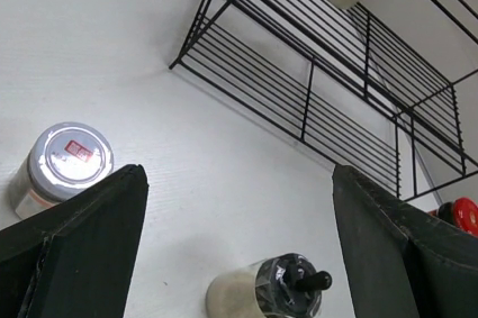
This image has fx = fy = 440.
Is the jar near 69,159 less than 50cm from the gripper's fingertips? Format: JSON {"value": true}
